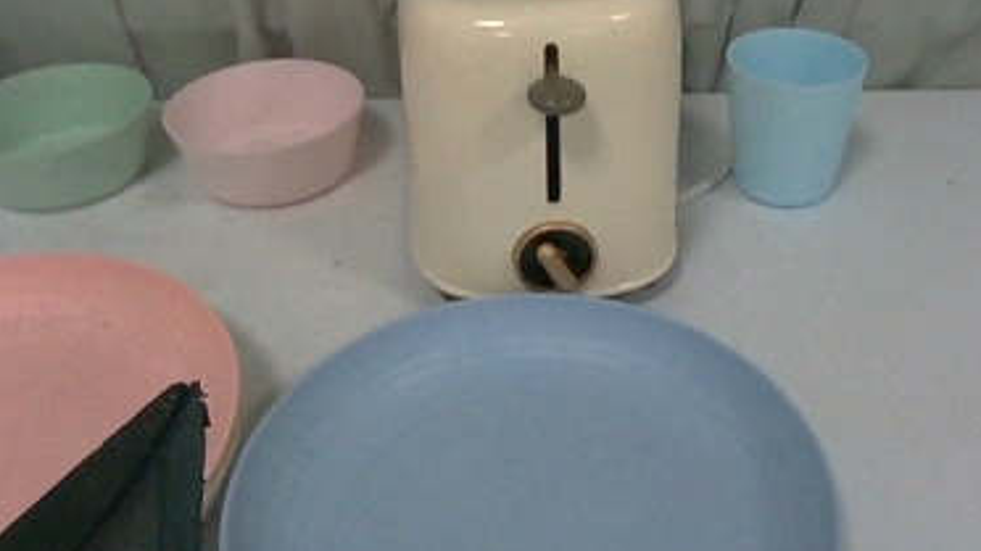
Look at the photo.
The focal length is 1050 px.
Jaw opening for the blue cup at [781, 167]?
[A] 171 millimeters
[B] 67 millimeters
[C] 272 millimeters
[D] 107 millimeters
[B]
